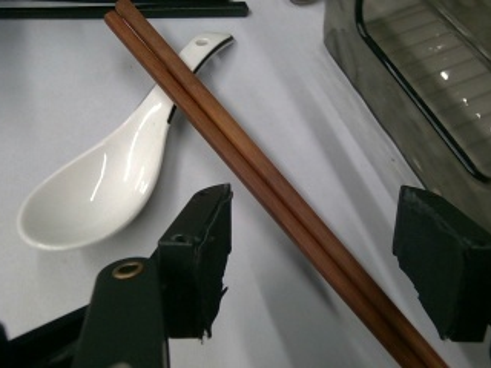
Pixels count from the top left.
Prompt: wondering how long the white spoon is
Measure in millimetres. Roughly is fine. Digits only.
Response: 62

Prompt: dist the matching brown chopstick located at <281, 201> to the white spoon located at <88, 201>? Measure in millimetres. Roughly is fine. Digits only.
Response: 77

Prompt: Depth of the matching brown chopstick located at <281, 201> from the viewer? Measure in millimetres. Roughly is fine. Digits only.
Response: 123

